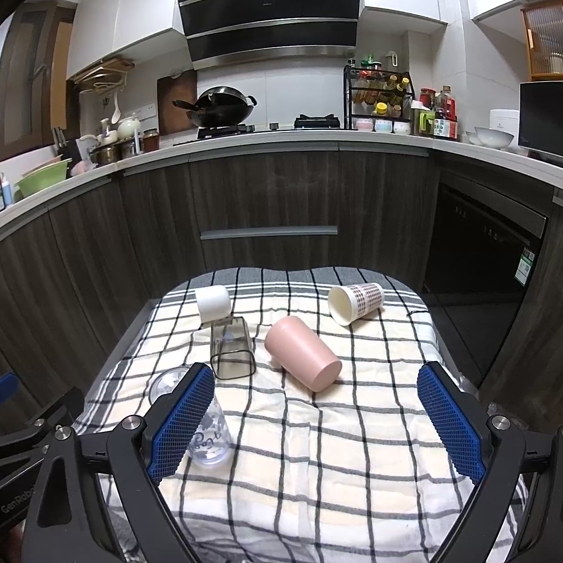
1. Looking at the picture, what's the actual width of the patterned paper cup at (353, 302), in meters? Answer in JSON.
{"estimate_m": 0.062}
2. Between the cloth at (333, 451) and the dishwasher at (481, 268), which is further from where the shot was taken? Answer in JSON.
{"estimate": "dishwasher"}
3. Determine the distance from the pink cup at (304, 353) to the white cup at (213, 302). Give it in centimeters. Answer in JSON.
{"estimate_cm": 22.2}
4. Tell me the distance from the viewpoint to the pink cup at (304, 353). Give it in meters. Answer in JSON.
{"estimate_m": 0.374}
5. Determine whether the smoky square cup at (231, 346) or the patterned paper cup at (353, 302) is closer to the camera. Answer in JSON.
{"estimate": "smoky square cup"}
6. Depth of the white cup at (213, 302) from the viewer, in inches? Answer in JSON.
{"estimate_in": 19.4}
